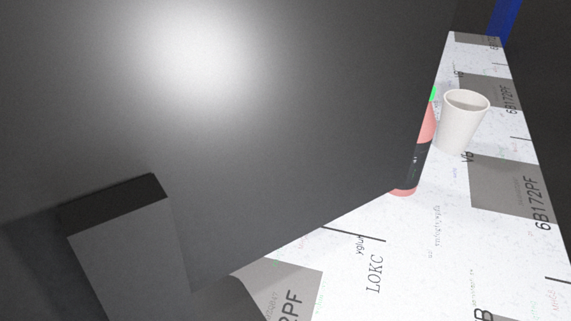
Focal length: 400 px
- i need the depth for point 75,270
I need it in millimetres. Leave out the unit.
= 259
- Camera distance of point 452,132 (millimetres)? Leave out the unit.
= 685
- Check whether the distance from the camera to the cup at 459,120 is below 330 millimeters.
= no
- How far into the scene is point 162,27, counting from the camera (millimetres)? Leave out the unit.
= 203
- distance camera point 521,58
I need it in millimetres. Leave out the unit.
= 2487
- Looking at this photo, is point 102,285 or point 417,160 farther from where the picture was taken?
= point 417,160
